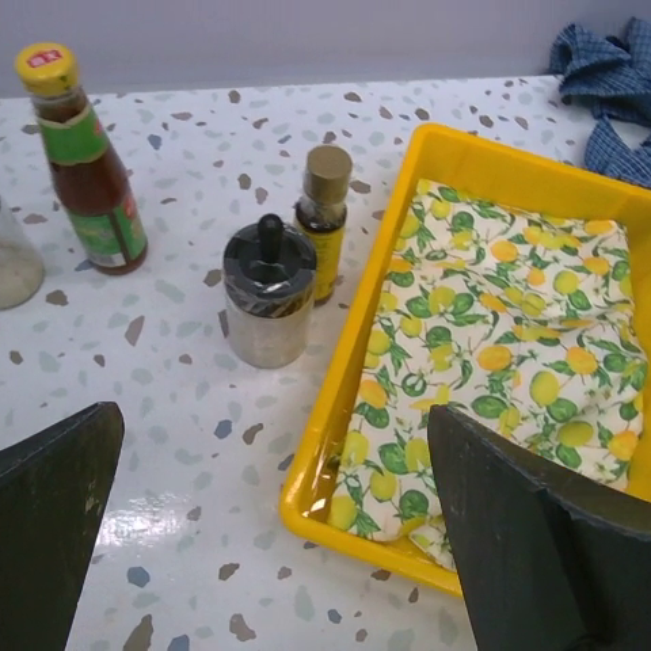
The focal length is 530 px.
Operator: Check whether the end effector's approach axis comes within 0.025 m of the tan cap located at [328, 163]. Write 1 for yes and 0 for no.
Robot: 0
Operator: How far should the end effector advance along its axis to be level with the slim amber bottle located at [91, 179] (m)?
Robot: 0.235
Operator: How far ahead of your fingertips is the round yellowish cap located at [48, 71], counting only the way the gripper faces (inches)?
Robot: 8.9
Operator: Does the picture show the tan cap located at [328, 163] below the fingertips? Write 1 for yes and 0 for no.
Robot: 0
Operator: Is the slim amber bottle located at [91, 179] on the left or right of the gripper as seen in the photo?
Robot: left
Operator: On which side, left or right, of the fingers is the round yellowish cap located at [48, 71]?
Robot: left
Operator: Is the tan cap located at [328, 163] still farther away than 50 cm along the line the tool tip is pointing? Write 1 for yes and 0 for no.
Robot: 0
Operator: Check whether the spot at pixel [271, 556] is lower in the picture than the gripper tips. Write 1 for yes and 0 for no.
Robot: 1
